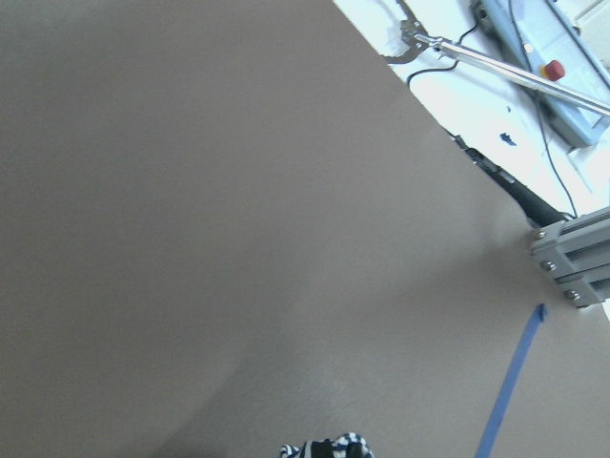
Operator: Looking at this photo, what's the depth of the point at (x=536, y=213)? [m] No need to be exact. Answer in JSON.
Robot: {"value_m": 0.35}
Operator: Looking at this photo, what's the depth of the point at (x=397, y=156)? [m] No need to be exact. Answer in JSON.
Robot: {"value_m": 0.30}
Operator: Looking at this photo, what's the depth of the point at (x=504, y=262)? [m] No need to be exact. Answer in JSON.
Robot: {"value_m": 0.31}
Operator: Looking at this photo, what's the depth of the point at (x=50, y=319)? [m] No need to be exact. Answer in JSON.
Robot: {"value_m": 0.18}
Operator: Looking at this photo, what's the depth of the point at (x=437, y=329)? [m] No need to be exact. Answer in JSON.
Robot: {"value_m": 0.27}
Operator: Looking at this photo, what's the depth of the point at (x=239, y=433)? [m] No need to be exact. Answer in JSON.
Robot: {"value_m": 0.20}
